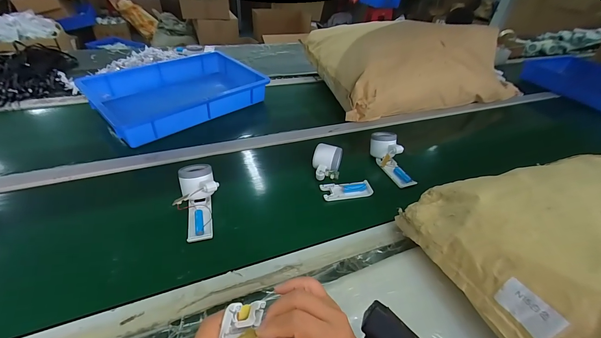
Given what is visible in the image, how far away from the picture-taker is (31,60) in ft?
2.93

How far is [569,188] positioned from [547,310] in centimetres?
16.3

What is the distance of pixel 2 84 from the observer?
76.6 centimetres

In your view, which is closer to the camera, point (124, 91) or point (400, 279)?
point (400, 279)

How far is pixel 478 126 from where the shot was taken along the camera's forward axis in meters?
0.98

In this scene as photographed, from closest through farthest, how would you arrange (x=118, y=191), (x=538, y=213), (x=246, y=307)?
(x=246, y=307) → (x=538, y=213) → (x=118, y=191)

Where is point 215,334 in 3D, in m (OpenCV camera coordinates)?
(-0.074, 0.143, 0.237)

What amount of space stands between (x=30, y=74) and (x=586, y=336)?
130.5cm

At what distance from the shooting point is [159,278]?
40.2 cm

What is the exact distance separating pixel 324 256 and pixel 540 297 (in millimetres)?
266

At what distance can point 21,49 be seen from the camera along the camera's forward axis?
0.92m

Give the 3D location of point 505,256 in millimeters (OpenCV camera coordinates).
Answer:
(246, 105, 326)

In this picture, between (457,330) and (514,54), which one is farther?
(514,54)

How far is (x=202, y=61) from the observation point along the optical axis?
90.6 centimetres

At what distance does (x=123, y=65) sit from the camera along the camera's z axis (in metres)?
0.85

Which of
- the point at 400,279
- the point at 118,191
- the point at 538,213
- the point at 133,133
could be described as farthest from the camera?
the point at 118,191

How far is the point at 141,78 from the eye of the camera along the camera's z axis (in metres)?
0.80

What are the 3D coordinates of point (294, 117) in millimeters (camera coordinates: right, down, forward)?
(-18, -159, 836)

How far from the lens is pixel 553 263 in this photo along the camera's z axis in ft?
0.99

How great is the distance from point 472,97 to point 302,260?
2.548ft

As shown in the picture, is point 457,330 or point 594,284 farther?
point 457,330

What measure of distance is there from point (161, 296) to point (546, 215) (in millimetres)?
510

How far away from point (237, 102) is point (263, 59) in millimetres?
451
